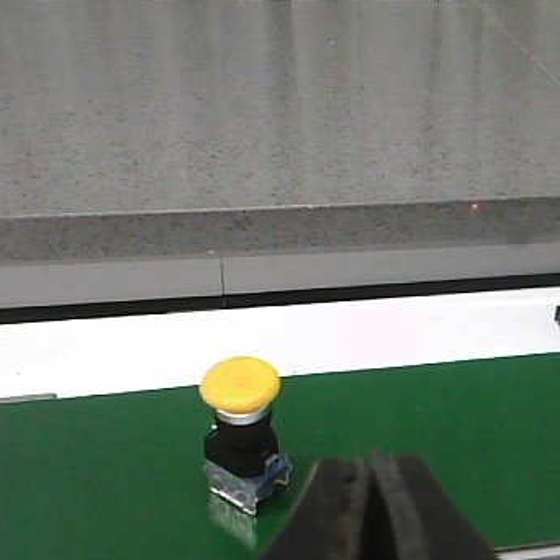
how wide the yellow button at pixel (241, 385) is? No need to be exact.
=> Approximately 4 cm.
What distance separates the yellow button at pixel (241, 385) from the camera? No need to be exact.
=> Approximately 37 cm.
